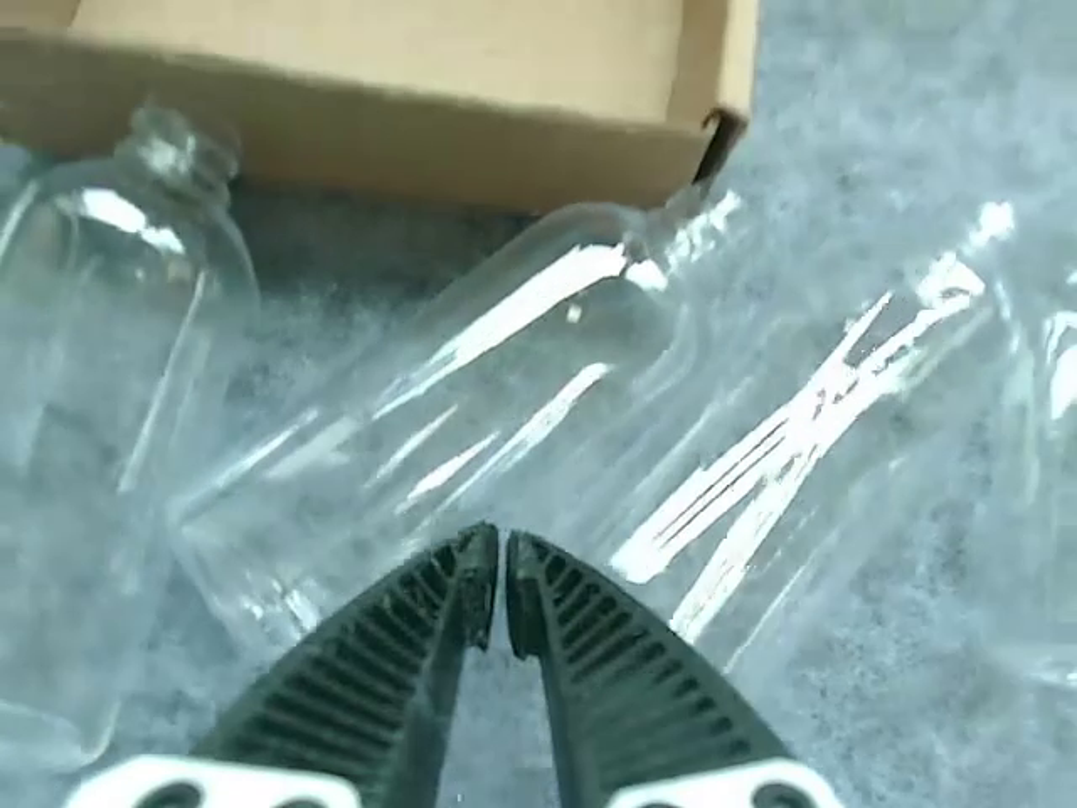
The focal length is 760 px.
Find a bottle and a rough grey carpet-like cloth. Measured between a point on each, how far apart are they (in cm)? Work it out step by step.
Bottle: pixel (128, 290), depth: about 15.9 cm
Rough grey carpet-like cloth: pixel (929, 108), depth: about 18.2 cm
Difference in the image plane: about 18.4 cm
Depth difference = 18.2 - 15.9 = 2.3 cm
Total distance = sqrt(difference in the image plane^2 + depth difference^2) = sqrt(18.4^2 + 2.3^2) = 18.5 cm
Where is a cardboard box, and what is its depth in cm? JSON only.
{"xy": [522, 105], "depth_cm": 13.1}
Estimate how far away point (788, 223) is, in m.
0.172
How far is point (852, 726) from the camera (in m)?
0.144
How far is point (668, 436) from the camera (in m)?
0.157
